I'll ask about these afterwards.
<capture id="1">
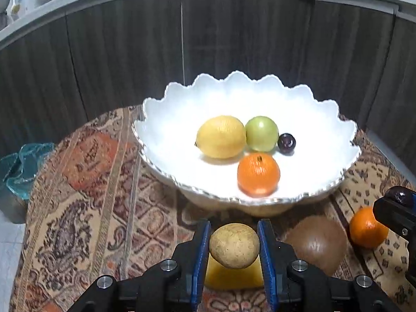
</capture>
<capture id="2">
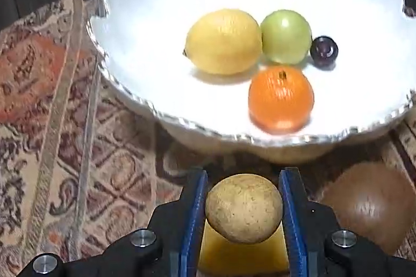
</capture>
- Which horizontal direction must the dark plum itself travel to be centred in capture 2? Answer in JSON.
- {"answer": "left"}
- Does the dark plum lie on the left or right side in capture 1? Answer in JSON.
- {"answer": "right"}
